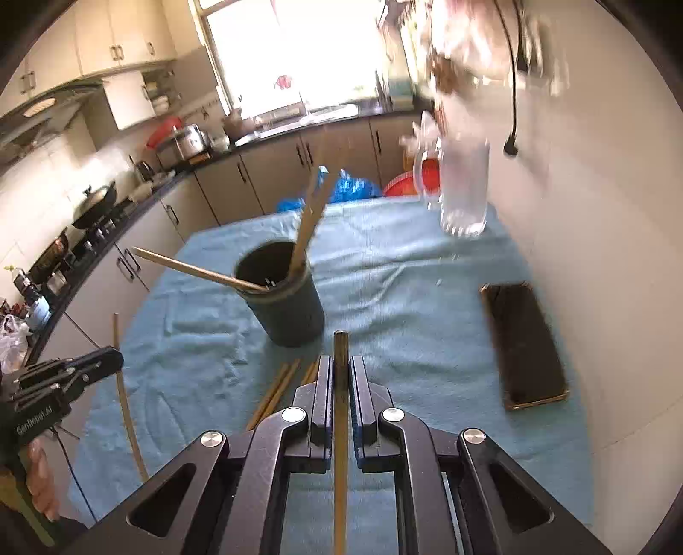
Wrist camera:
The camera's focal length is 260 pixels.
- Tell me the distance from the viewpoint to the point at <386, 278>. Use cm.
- Close to 34.9cm.
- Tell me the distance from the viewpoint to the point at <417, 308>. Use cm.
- Close to 30.5cm.
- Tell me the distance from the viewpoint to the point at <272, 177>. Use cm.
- Close to 136.5cm.
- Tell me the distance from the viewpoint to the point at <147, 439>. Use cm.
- Close to 23.7cm.
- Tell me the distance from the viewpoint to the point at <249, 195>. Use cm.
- Close to 145.8cm.
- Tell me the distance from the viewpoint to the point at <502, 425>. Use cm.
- Close to 18.5cm.
